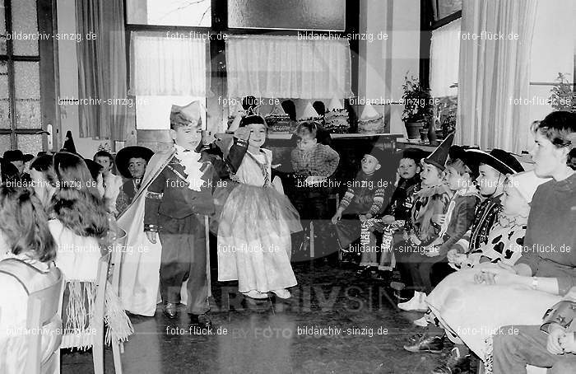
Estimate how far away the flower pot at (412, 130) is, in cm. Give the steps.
Opposite edges: (414, 121), (414, 140)
Actual size ≈ 19.5 cm
Apparent size = 140 - 121 = 19 px
Focal length ≈ 550 px
Distance = focal length * actual size / apparent size = 550 * 19.5 / 19 = 564.5 cm
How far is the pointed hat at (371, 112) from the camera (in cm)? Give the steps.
Opposite edges: (360, 116), (381, 116)
Actual size ≈ 24.8 cm
Apparent size = 381 - 360 = 21 px
Distance = focal length * actual size / apparent size = 550 * 24.8 / 21 = 649.5 cm
